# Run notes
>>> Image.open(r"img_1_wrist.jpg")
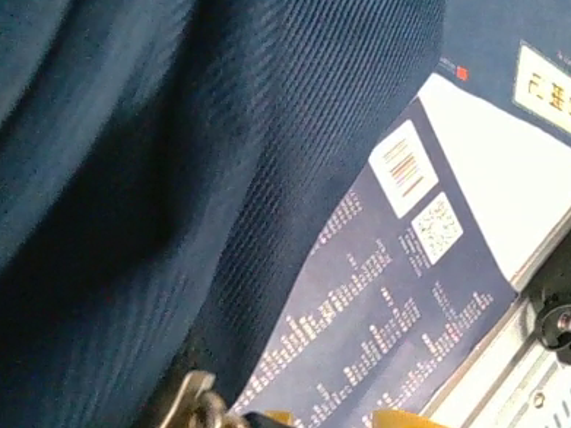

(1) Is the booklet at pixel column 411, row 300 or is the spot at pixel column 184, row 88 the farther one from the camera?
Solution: booklet at pixel column 411, row 300
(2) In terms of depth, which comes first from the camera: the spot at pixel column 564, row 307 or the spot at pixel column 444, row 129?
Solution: spot at pixel column 444, row 129
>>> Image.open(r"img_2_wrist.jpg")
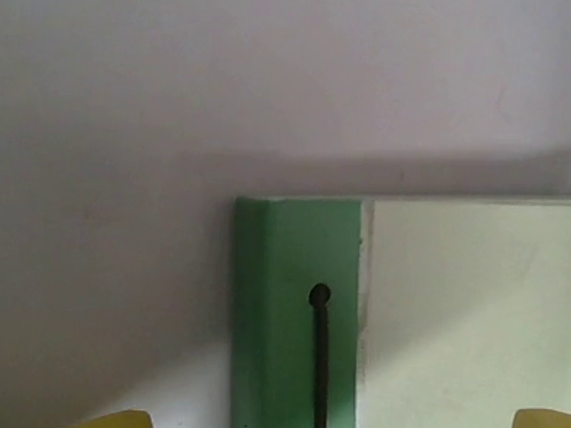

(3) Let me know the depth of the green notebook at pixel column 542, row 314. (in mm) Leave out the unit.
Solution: 126
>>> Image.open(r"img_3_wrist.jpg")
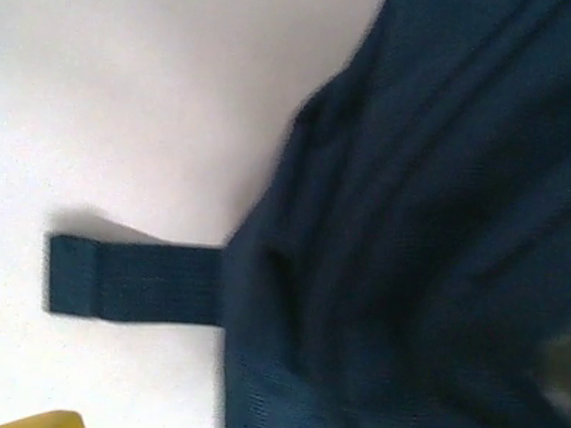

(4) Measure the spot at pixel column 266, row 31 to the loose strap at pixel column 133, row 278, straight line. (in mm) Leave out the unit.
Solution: 86
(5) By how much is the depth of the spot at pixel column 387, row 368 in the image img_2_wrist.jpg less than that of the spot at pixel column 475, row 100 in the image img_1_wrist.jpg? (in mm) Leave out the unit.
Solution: 165
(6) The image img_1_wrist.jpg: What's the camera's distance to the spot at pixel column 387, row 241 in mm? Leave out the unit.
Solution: 250
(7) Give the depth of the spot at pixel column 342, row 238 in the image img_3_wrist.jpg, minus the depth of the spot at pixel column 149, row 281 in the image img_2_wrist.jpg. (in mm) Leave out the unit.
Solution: 60
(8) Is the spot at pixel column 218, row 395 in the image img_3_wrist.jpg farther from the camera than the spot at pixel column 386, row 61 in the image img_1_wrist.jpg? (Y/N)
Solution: Y.
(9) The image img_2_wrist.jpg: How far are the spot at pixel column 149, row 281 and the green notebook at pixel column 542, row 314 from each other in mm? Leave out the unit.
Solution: 86
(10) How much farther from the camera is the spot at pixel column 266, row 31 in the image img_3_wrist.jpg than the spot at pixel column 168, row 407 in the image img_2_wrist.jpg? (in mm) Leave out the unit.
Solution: 67
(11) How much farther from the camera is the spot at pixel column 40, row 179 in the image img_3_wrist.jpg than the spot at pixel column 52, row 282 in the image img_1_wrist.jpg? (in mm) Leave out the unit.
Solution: 99
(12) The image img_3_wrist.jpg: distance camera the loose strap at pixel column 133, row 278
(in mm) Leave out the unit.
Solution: 179
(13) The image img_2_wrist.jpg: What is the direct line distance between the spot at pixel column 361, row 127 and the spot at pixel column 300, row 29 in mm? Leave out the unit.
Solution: 24
